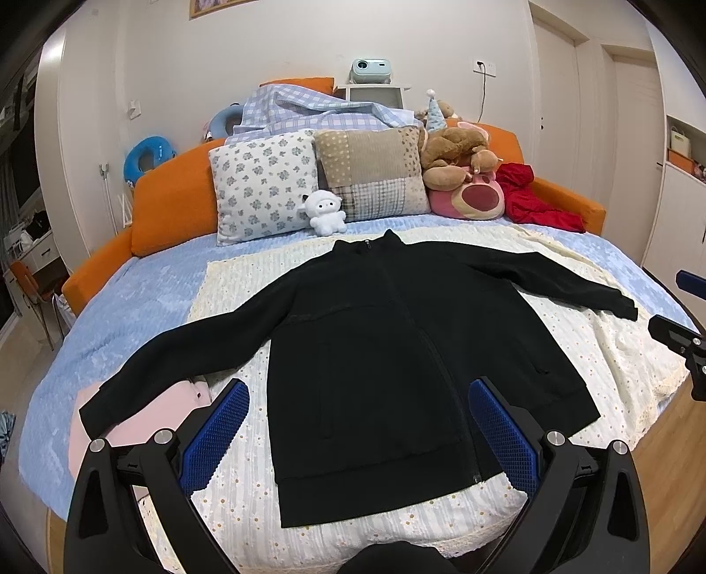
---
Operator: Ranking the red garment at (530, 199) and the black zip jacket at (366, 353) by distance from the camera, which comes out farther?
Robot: The red garment is more distant.
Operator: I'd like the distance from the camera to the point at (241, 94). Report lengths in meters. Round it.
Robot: 0.99 m or so.
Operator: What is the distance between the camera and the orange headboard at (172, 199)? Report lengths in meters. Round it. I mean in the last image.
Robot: I'd estimate 0.91 m.
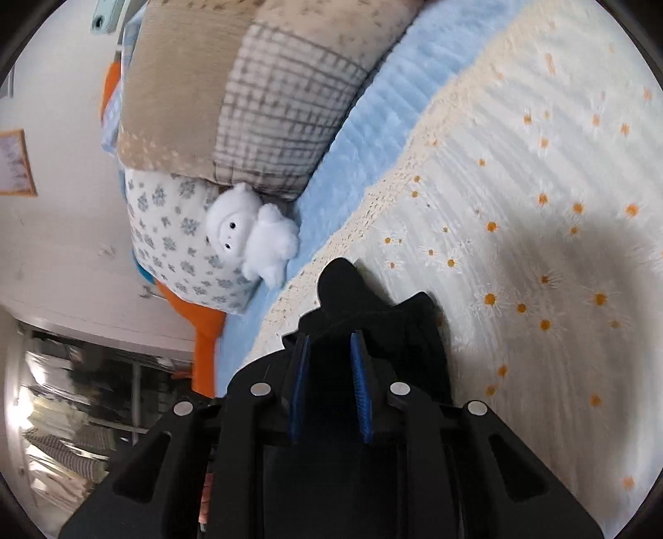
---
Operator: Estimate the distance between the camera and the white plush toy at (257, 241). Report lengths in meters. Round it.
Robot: Looks like 0.37 m.
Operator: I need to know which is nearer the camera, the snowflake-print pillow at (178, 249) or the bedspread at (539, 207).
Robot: The closer one is the bedspread.
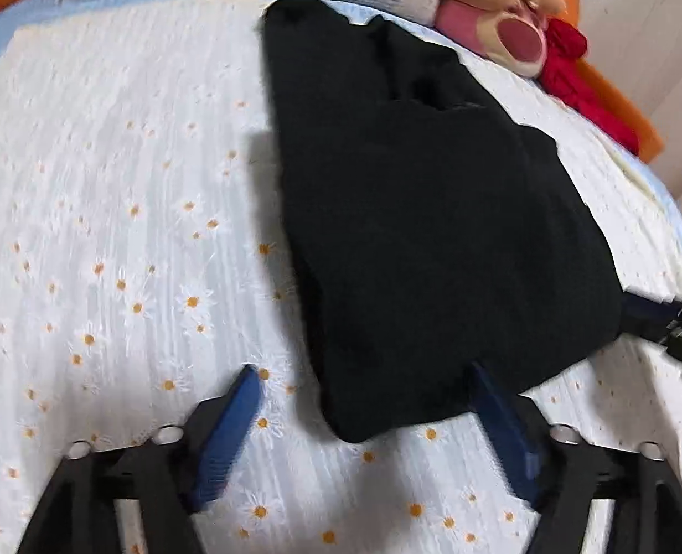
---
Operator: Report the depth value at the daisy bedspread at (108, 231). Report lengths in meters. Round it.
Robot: The camera is 0.16 m from the daisy bedspread at (108, 231).
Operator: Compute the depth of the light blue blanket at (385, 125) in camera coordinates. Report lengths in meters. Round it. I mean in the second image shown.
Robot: That's 0.21 m.
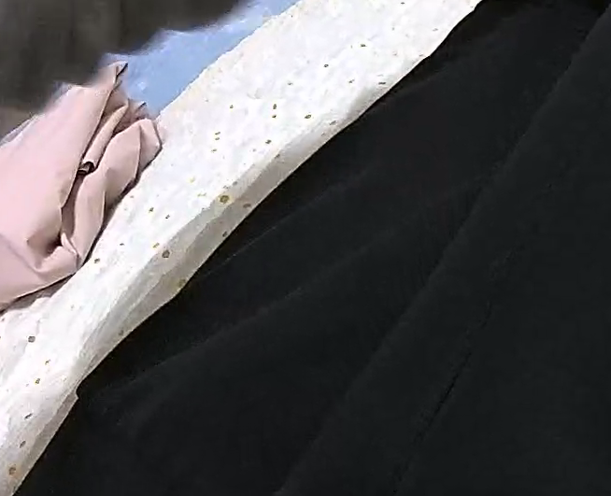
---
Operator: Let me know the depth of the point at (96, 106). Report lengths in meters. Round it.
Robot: 0.48 m, roughly.
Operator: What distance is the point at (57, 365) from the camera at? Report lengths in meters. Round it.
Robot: The camera is 0.32 m from the point at (57, 365).
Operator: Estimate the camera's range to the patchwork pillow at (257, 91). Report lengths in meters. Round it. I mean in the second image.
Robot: It's 0.22 m away.
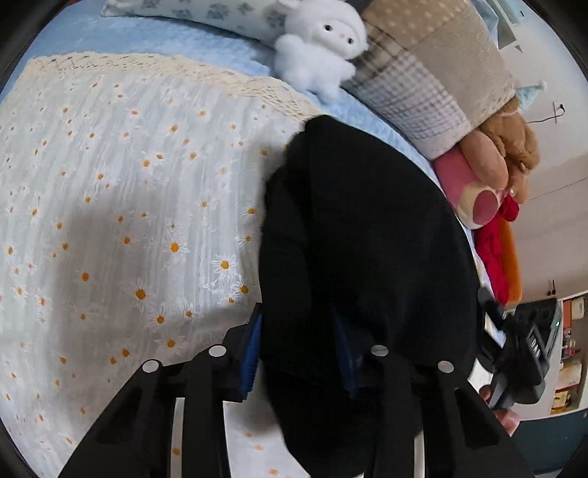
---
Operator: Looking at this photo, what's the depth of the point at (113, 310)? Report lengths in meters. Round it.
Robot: Somewhere near 0.10 m.
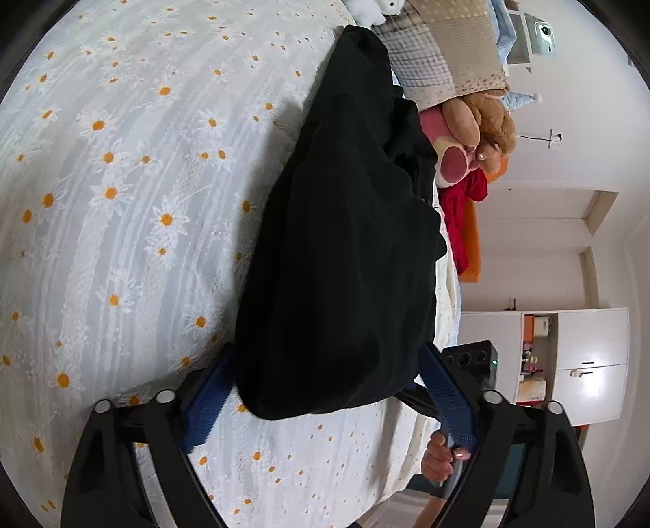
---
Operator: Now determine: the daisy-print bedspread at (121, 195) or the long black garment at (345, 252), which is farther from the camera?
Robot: The long black garment is deeper.
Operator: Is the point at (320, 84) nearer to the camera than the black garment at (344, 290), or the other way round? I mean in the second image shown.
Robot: I'd say the black garment at (344, 290).
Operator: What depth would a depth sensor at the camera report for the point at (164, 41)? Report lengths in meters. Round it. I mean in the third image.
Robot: The camera is 0.28 m from the point at (164, 41).
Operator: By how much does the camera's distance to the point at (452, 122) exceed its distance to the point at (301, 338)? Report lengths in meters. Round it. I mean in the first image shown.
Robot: That's about 0.51 m.
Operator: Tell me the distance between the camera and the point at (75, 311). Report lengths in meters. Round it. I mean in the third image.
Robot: It's about 0.13 m away.
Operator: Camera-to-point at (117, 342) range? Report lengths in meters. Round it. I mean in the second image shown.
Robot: I'd say 1.12 m.
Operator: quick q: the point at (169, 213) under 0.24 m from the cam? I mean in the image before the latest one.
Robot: yes
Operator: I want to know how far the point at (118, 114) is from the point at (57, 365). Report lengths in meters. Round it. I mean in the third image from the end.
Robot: Somewhere around 0.26 m.
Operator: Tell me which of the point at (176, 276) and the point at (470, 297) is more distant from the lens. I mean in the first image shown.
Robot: Probably the point at (176, 276).
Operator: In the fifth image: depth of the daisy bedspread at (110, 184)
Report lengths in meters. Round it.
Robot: Looks like 0.11 m.
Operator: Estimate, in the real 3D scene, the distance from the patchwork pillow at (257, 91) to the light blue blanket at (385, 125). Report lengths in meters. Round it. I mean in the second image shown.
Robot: My estimate is 0.14 m.
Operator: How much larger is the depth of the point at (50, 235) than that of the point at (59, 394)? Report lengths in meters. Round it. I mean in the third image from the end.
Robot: Estimated 0.10 m.
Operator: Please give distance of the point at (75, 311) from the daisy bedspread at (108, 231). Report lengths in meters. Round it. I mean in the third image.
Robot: Best guess: 0.05 m.
